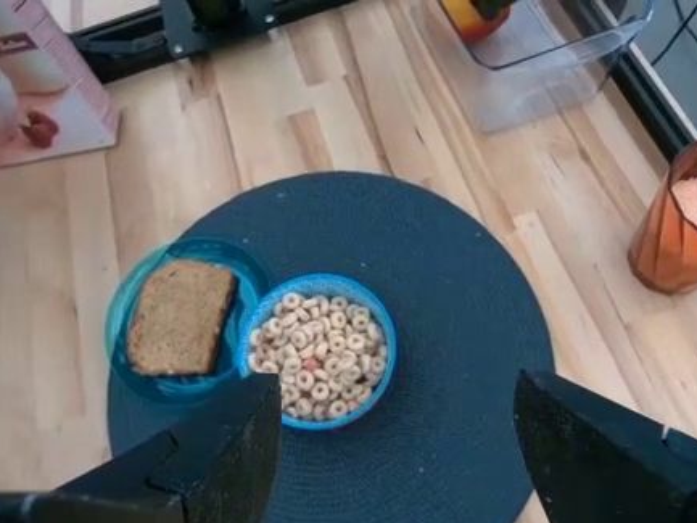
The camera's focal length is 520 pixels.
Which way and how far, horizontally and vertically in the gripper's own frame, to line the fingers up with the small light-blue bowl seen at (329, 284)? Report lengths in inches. left by 1.2, down by 3.3
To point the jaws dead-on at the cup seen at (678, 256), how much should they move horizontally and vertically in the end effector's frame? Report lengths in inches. right by 8.8, down by 2.0
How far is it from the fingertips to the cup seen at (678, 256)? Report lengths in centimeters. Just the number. 35.1
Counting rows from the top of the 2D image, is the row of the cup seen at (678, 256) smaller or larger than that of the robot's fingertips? smaller
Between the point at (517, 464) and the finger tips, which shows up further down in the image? the point at (517, 464)
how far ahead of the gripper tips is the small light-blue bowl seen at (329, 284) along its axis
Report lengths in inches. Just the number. 11.7
